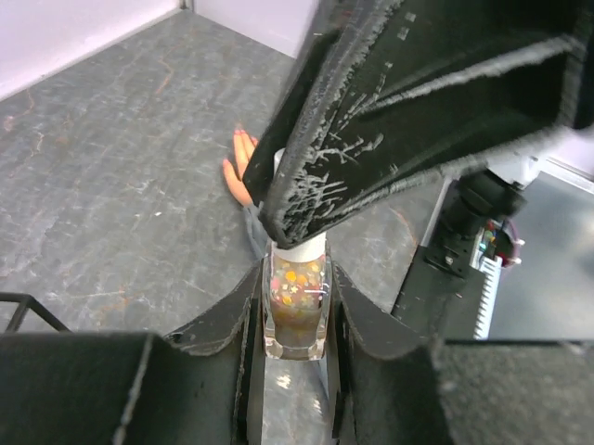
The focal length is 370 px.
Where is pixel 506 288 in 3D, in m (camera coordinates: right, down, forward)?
(0.311, 0.099, 0.549)

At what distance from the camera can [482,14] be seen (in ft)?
0.271

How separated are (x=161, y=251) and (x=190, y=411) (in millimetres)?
469

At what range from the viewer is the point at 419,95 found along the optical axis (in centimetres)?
8.8

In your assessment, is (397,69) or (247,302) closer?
(397,69)

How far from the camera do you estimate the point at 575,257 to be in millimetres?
612

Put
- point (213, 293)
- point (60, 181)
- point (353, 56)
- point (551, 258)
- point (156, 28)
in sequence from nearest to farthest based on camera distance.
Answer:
1. point (353, 56)
2. point (213, 293)
3. point (60, 181)
4. point (551, 258)
5. point (156, 28)

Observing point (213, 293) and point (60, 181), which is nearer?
point (213, 293)

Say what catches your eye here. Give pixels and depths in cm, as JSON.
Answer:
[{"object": "white cap", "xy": [297, 248], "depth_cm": 10.6}, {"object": "brown bottle", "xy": [296, 310], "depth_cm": 10.6}]

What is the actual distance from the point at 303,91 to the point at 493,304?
539 mm

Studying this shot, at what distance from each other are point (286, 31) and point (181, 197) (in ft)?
1.650

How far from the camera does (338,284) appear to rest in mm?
129

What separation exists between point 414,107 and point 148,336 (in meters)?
0.078

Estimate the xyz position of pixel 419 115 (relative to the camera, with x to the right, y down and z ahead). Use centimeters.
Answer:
(2.9, -2.7, 9.1)

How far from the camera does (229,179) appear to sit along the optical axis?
556 millimetres

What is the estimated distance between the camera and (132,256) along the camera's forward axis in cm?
47.6

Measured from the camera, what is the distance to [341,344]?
0.103 metres

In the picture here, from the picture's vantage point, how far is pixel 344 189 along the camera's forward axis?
0.316ft
